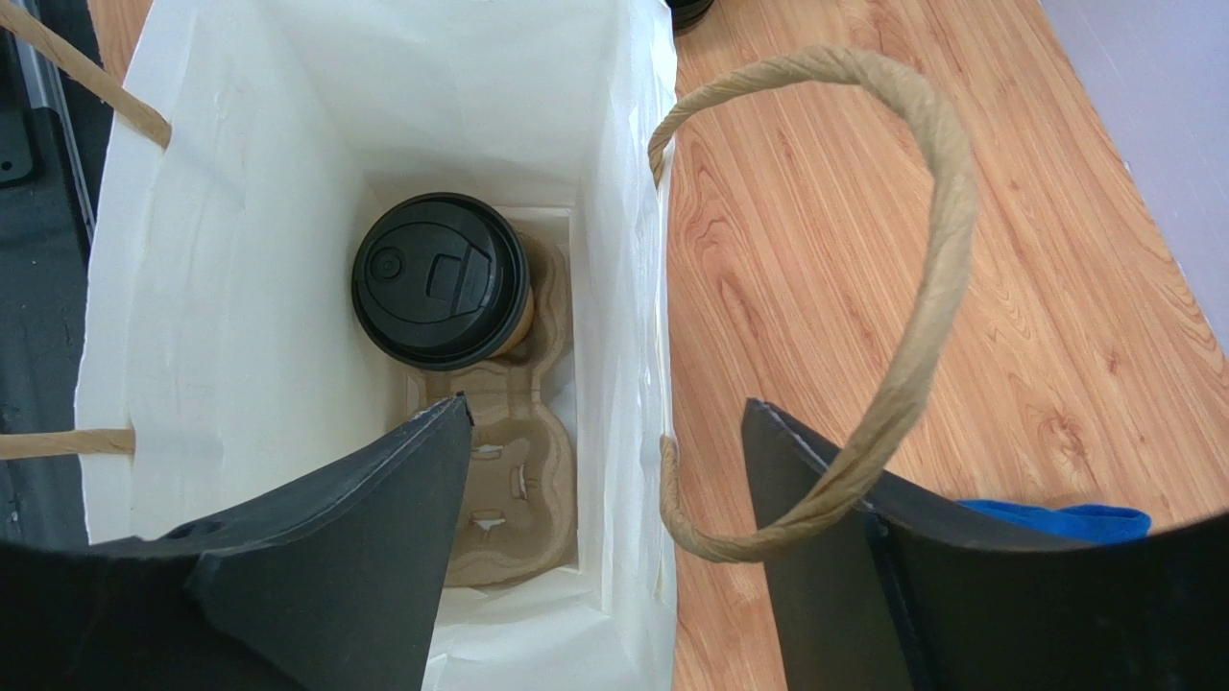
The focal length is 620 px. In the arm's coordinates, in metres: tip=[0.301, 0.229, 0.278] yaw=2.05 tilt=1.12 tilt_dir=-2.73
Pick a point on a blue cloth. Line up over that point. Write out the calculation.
Blue cloth: pixel (1098, 524)
Going straight down, the gripper lands at: (556, 458)
Error right in the image ≈ 0.343 m
Error up in the image ≈ -0.042 m
Image right, in the arm's axes = (cos(yaw), sin(yaw)) = (cos(2.05), sin(2.05)) = (-0.461, 0.887)
Image up, in the arm's axes = (-sin(yaw), cos(yaw)) = (-0.887, -0.461)
Move = error right × image right + error up × image up = 0.343 × (-0.461, 0.887) + (-0.042) × (-0.887, -0.461) = (-0.121, 0.324) m
Target = tip + move = (0.301, 0.229) + (-0.121, 0.324) = (0.180, 0.553) m
Length of the move = √((-0.121)² + 0.324²) = 0.346 m
Lined up before the move (within 0.02 m)? 0.346 ≥ 0.02, so no
